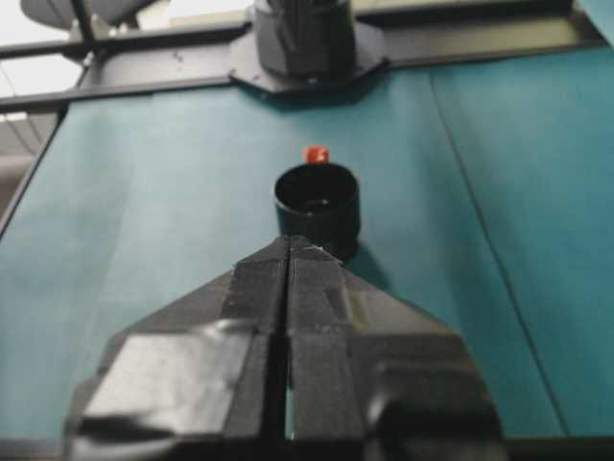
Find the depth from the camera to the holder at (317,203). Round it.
About 55 centimeters

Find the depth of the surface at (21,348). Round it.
About 48 centimeters

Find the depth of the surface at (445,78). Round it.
About 77 centimeters

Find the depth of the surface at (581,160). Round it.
About 61 centimeters

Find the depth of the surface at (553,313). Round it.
About 46 centimeters

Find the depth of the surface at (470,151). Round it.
About 64 centimeters

